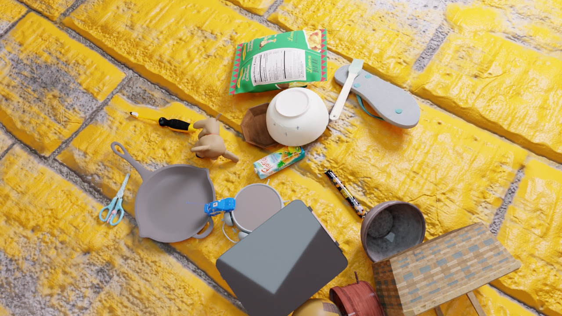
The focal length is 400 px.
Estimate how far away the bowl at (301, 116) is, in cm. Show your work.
Opposite edges: (265, 116), (329, 116)
Actual size across the view ≈ 15.0 cm
Size in the image = 329 - 265 = 64 px
Distance = focal length * actual size / size in the image = 400 * 15.0 / 64 = 93.8 cm
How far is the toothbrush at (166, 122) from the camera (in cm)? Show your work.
Opposite edges: (130, 114), (195, 129)
Actual size across the view ≈ 17.5 cm
Size in the image = sqrt((195 - 130)^2 + (129 - 114)^2) = 67 px
Distance = focal length * actual size / size in the image = 400 * 17.5 / 67 = 104.5 cm
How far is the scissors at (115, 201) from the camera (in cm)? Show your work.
Opposite edges: (130, 174), (99, 217)
Actual size across the view ≈ 13.0 cm
Size in the image = sqrt((130 - 99)^2 + (217 - 174)^2) = 53 px
Distance = focal length * actual size / size in the image = 400 * 13.0 / 53 = 98.1 cm
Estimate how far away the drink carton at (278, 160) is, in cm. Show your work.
Opposite edges: (255, 172), (302, 147)
Actual size across the view ≈ 12.8 cm
Size in the image = sqrt((302 - 255)^2 + (172 - 147)^2) = 53 px
Distance = focal length * actual size / size in the image = 400 * 12.8 / 53 = 96.6 cm
